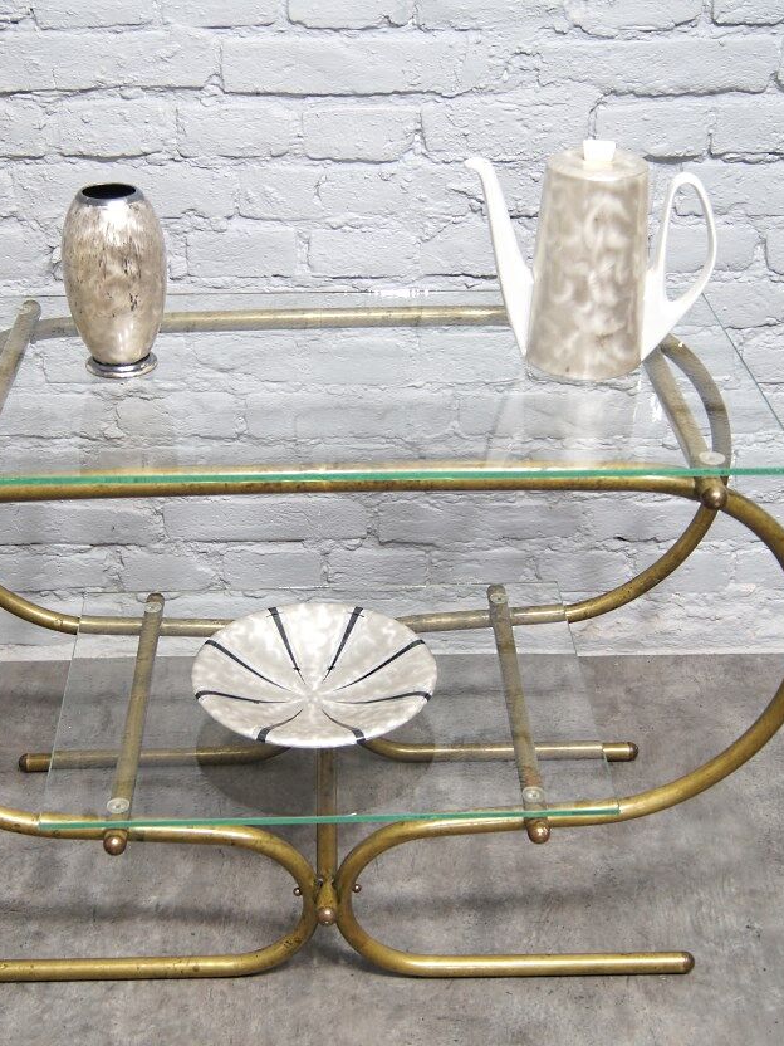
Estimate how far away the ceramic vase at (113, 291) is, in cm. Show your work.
Opposite edges: (107, 182), (123, 377)
True size ≈ 18.9 cm
Size in pixels = sqrt((123 - 107)^2 + (377 - 182)^2) = 196 px
Focal length ≈ 1570 px
Depth = focal length * true size / size in pixels = 1570 * 18.9 / 196 = 151.4 cm
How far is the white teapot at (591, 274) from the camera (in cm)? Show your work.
Opposite edges: (495, 259), (717, 259)
True size ≈ 21.3 cm
Size in pixels = 717 - 495 = 222 px
Depth = focal length * true size / size in pixels = 1570 * 21.3 / 222 = 150.6 cm
